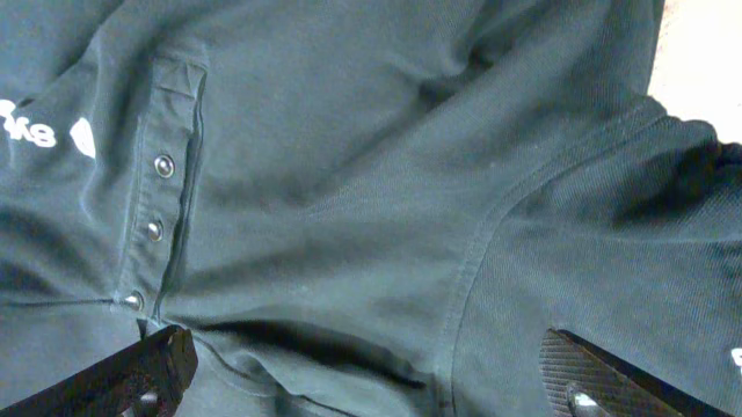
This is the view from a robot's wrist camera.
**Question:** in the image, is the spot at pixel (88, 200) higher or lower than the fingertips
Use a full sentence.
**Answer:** The spot at pixel (88, 200) is higher in the image.

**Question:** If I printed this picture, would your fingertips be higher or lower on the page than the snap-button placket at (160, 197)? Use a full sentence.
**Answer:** In the picture, the fingertips appear lower than the snap-button placket at (160, 197).

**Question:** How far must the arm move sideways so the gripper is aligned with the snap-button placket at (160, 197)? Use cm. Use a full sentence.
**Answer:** The off-center distance of the snap-button placket at (160, 197) from the gripper centerline is 11.4 cm to the left.

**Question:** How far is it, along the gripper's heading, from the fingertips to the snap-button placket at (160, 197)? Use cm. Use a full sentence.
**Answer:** Looking down the gripper's axis, the fingertips are behind the snap-button placket at (160, 197) by 11.6 cm.

